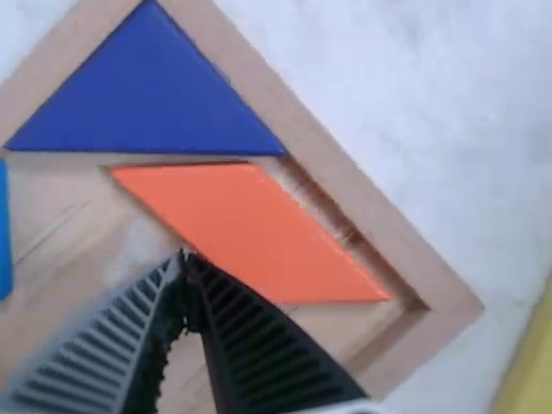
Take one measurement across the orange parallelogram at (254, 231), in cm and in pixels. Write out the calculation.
Real span ≈ 2.4 cm
Endpoints: (223, 269), (288, 192)
Span in pixels = √((288 - 223)² + (269 - 192)²) = 101 px
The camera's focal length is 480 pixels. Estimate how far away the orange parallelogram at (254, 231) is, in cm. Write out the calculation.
Distance = focal length × real span / span in pixels = 480 × 2.4 / 101 = 11.4 cm
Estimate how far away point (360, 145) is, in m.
0.118
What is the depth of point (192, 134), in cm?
11.0
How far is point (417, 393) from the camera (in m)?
0.128
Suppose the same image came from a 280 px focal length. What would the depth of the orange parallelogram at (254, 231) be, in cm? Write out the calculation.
Distance = focal length × real span / span in pixels = 280 × 2.4 / 101 = 6.7 cm
